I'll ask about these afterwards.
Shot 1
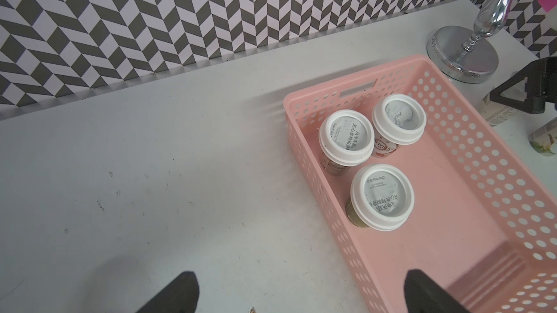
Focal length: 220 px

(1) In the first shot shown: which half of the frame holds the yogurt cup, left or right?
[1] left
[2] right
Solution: 2
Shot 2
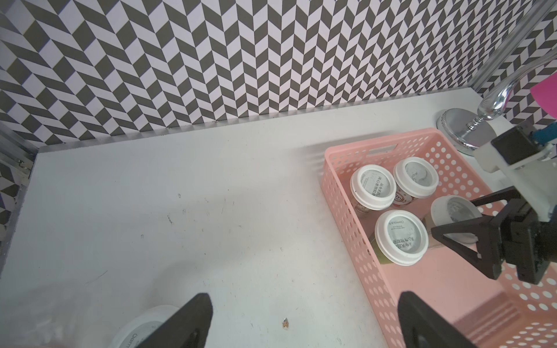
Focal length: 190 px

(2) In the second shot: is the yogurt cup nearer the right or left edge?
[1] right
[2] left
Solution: 1
